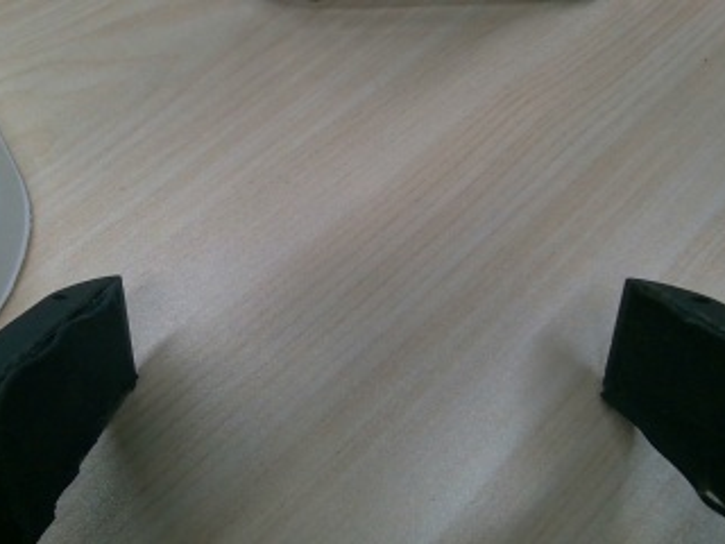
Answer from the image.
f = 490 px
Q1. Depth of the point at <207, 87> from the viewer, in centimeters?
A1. ~13.0 centimeters

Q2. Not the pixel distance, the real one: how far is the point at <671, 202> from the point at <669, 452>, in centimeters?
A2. ~6.7 centimeters

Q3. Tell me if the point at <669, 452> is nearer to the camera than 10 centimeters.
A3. yep

